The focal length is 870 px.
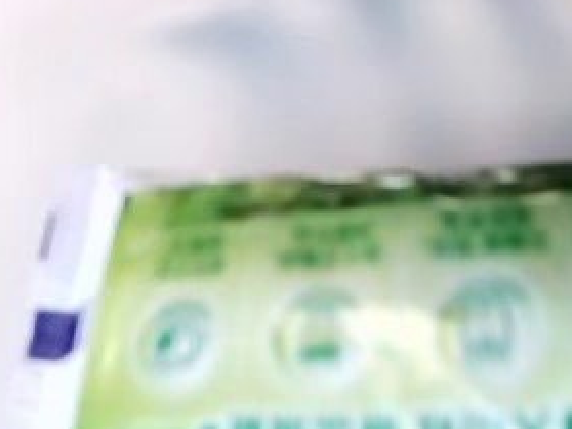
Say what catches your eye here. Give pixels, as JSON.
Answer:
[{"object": "toothpaste", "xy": [497, 356]}]

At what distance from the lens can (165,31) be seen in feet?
0.453

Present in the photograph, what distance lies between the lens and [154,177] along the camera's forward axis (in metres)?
0.112

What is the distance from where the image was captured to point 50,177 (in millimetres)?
118

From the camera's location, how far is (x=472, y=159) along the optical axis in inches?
4.02

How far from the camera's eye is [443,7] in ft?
0.409
